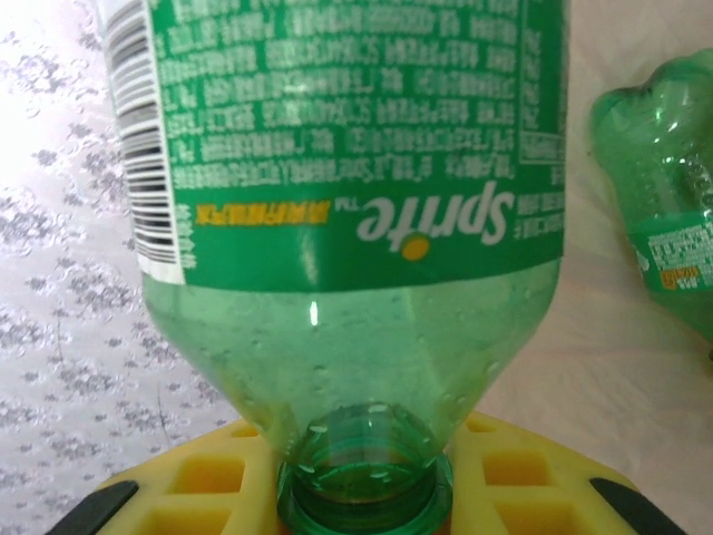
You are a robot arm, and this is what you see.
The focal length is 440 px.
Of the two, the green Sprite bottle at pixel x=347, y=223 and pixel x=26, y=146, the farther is pixel x=26, y=146.
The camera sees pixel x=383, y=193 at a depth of 2 inches.
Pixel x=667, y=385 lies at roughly 8 inches from the camera.
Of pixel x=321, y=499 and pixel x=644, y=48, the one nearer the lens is pixel x=321, y=499.
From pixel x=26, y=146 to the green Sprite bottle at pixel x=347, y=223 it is 14 inches.
